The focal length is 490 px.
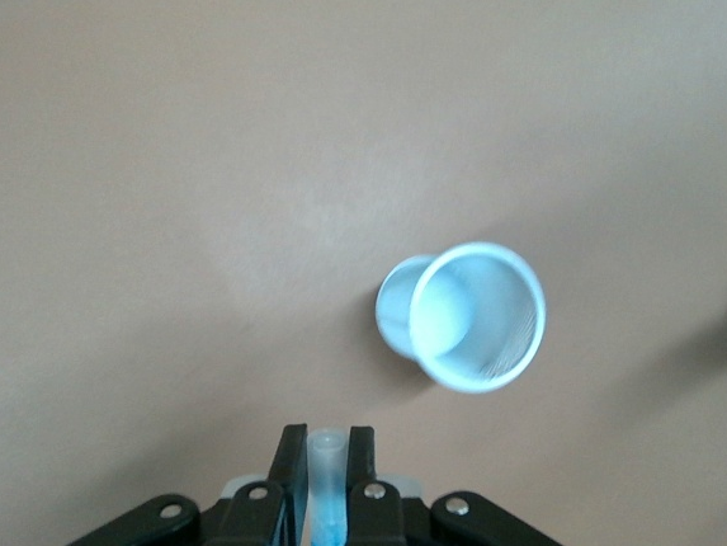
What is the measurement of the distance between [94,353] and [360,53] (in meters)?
0.30

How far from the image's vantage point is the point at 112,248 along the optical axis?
1.160 ft

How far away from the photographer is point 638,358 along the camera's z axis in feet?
1.43

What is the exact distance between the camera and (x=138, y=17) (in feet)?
1.18

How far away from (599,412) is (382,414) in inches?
7.65

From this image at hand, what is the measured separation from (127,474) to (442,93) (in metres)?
0.38

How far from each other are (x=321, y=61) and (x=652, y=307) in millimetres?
357

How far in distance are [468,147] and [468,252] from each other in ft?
0.45

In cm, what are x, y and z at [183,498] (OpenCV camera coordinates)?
(-4.2, 5.3, 11.4)

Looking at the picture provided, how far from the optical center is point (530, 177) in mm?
419

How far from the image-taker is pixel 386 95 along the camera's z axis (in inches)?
15.60

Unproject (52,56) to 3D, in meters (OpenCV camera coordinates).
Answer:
(-0.224, -0.156, 0.349)

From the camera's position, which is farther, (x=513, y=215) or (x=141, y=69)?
(x=513, y=215)

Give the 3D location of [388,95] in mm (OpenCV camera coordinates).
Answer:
(21, -143, 397)

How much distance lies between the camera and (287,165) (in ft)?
1.25

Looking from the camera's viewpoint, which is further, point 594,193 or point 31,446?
point 594,193

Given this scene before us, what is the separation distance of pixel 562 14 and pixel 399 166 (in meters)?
0.21

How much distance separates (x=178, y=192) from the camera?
0.36m

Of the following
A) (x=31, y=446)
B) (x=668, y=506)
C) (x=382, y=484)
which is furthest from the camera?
(x=668, y=506)

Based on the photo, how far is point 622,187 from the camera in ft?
1.43

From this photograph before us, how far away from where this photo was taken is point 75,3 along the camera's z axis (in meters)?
0.35

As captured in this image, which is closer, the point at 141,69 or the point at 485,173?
the point at 141,69

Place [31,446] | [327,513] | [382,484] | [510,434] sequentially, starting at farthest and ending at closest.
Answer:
[510,434]
[31,446]
[327,513]
[382,484]
